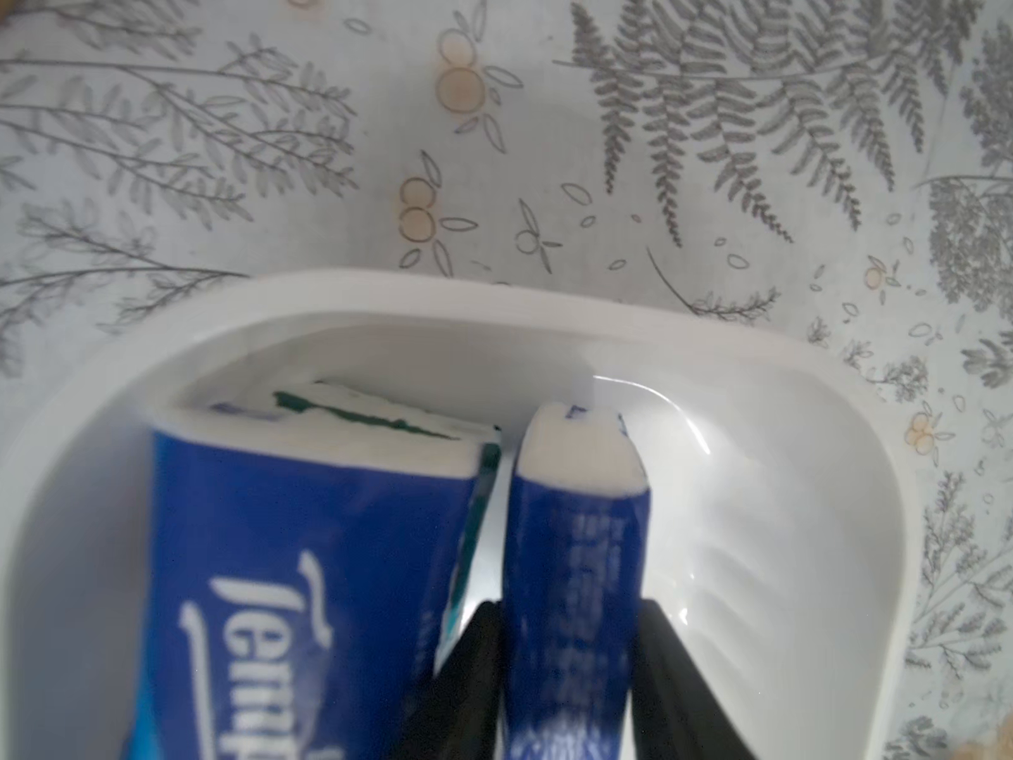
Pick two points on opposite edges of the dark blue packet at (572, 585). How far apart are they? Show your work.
Physical size: about 2.5 cm
Endpoints: (503, 578), (640, 593)
Size in pixels = sqrt((640 - 503)^2 + (593 - 578)^2) = 138 px
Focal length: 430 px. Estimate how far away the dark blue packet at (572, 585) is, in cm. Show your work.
Depth = focal length * physical size / size in pixels = 430 * 2.5 / 138 = 7.8 cm
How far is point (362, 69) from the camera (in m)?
0.112
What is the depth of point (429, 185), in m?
0.120
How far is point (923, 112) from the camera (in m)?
0.155
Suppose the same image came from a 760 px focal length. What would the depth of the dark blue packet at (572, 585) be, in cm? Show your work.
Depth = focal length * physical size / size in pixels = 760 * 2.5 / 138 = 13.8 cm
